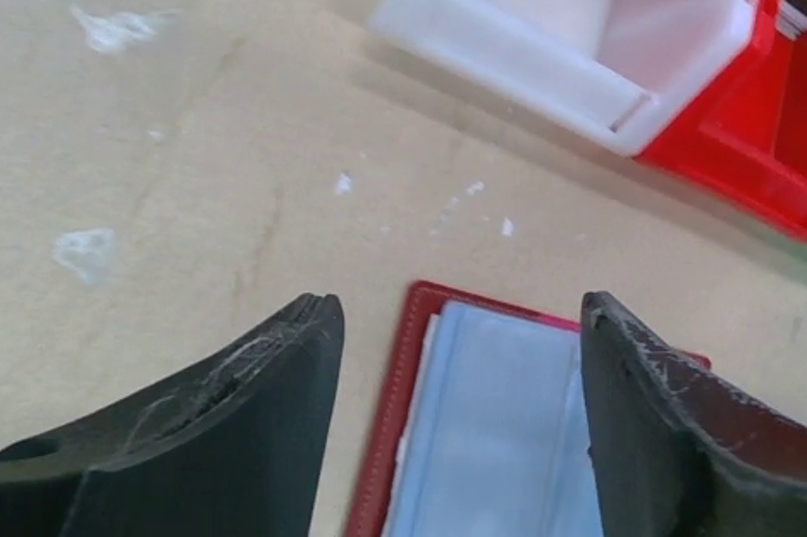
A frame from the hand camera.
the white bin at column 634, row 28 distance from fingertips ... 19.7 cm.
